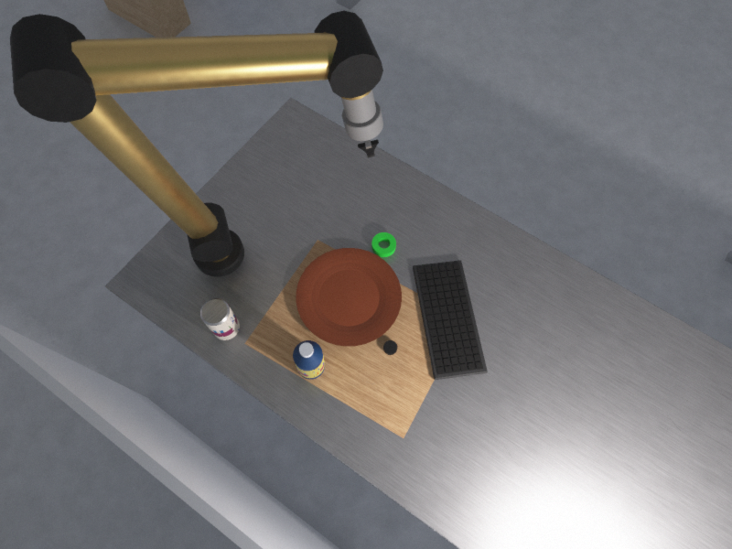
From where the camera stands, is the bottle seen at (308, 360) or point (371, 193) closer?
the bottle seen at (308, 360)

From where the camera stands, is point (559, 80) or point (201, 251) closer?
point (201, 251)

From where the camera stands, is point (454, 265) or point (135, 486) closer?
point (454, 265)

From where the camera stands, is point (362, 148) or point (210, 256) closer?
point (362, 148)

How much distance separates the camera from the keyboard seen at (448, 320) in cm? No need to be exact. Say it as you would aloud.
one hundred twenty-seven centimetres

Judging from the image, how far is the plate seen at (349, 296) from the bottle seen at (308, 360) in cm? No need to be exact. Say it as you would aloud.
twenty-four centimetres

